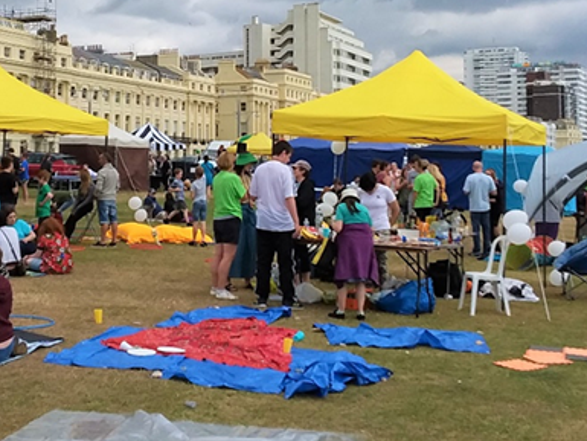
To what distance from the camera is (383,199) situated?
9.79 meters

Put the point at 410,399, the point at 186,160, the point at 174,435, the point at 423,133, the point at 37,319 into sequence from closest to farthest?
the point at 174,435 → the point at 410,399 → the point at 37,319 → the point at 423,133 → the point at 186,160

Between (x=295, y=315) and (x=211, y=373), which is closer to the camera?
(x=211, y=373)

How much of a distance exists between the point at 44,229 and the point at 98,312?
396cm

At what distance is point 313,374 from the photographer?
5.68m

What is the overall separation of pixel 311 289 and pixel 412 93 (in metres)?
3.32

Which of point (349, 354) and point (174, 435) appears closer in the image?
point (174, 435)

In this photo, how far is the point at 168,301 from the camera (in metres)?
9.17

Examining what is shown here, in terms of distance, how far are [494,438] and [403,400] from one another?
2.75ft

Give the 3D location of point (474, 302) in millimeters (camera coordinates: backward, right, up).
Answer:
(-8969, 1960, -895)

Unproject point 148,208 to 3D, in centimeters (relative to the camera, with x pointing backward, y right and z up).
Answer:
(-1925, -347, 29)

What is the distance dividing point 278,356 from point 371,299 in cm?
308

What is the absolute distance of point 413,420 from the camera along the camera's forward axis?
5.10 meters

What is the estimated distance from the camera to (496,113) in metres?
10.4

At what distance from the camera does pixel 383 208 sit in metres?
9.75

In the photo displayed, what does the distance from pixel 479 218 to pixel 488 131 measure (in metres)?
3.69

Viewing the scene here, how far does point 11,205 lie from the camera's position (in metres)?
12.1

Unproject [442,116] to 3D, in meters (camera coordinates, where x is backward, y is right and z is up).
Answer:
(-10.55, 1.90, 1.32)

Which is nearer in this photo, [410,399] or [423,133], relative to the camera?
[410,399]

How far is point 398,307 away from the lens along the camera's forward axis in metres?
9.02

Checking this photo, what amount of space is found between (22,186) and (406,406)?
76.3 ft

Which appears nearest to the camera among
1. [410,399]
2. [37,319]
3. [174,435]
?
[174,435]

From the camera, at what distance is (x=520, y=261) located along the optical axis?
12845mm
